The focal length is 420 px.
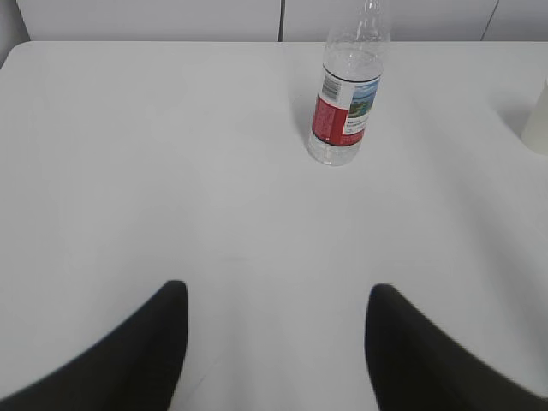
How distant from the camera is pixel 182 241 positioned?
406mm

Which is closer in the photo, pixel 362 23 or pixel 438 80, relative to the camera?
pixel 362 23

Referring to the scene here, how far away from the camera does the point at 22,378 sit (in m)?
0.313

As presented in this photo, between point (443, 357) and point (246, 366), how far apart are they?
276 mm

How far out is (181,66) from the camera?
626 mm

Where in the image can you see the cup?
(539,120)

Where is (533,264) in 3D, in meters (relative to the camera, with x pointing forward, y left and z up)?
(0.409, -0.247, -0.068)

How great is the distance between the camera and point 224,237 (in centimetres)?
41.1

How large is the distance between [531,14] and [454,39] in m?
0.127

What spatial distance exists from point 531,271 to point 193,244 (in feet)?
1.061

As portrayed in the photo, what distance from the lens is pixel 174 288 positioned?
0.105m

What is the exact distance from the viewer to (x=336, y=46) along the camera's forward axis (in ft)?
1.298

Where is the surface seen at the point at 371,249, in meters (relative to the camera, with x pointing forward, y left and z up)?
(0.411, -0.092, -0.055)

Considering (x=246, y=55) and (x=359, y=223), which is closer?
(x=359, y=223)

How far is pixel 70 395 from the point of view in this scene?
0.066 m

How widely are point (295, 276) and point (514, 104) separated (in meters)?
0.435

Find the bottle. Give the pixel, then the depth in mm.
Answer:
[347,95], 415 mm

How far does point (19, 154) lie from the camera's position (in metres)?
0.477
